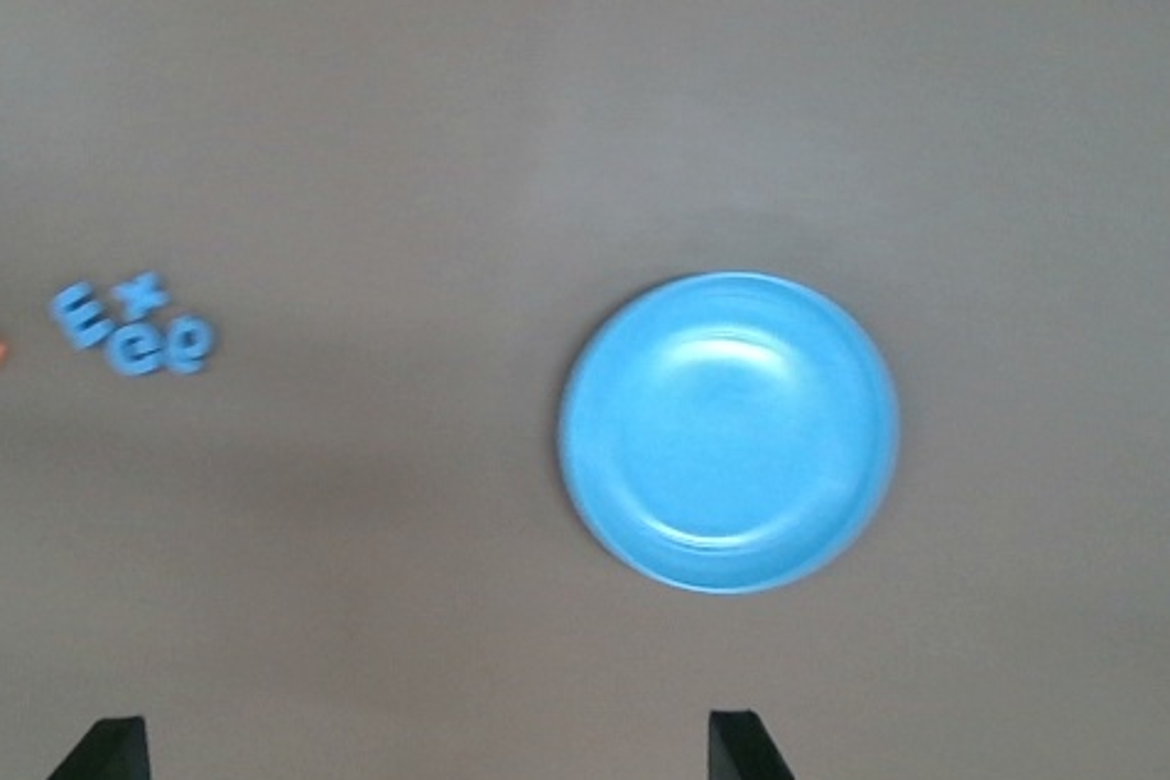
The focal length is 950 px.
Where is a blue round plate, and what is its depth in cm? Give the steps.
Pixel: (727, 405)
Endpoints: (560, 432), (896, 432)
Span in the image = 896 - 560 = 336 px
Real span ~ 20.3 cm
Depth = focal length * real span / span in the image = 950 * 20.3 / 336 = 57.4 cm
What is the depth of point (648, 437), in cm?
59.3
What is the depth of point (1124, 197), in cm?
56.8
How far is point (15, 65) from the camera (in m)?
0.574
